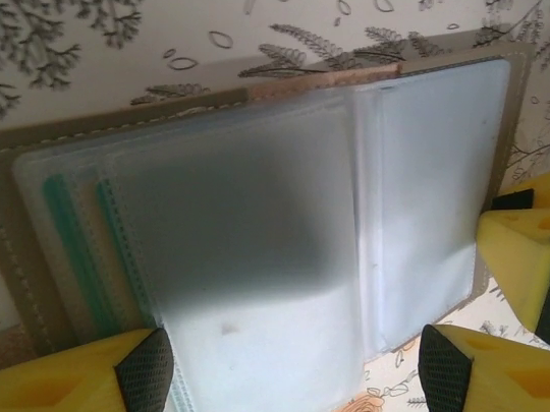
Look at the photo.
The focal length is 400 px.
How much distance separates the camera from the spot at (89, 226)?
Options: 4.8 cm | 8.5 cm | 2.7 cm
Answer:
8.5 cm
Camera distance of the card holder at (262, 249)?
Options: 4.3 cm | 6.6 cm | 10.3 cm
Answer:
10.3 cm
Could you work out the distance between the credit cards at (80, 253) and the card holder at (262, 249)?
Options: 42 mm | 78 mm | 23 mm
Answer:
42 mm
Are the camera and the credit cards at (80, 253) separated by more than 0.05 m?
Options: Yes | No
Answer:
Yes
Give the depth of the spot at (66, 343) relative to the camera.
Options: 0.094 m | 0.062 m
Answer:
0.094 m
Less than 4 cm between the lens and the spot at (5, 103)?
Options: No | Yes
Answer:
No
